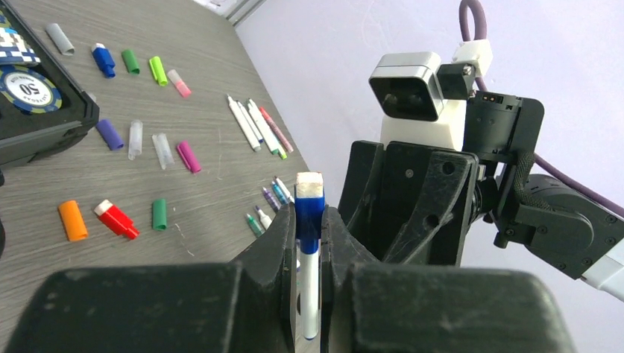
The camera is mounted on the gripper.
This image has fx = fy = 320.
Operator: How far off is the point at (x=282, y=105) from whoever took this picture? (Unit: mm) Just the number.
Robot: 720
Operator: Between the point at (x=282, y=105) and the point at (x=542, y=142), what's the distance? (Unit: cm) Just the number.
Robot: 50.2
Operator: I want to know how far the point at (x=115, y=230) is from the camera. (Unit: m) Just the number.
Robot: 0.277
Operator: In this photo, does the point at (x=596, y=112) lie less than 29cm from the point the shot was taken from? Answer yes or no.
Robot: No.
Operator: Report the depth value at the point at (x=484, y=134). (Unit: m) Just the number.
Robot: 0.248
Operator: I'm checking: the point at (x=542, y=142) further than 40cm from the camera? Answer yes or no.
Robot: Yes.
